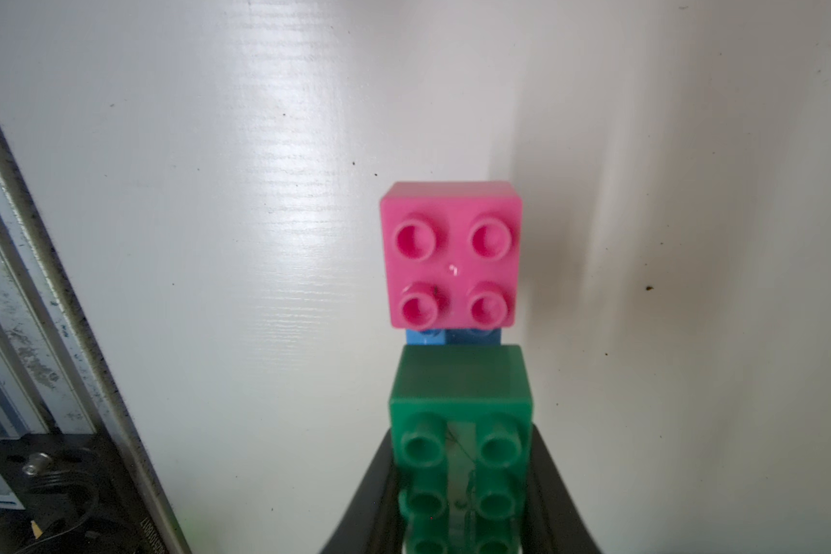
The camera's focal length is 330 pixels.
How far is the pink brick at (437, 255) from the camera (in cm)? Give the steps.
True size ≈ 3.1 cm
Edges: (384, 256), (518, 255)
Apparent size = √((518 − 384)² + (256 − 255)²) = 134 px
Distance = focal length × true size ÷ apparent size = 330 × 3.1 ÷ 134 = 7.6 cm
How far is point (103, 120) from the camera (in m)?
0.148
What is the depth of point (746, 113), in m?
0.158
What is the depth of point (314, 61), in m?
0.143
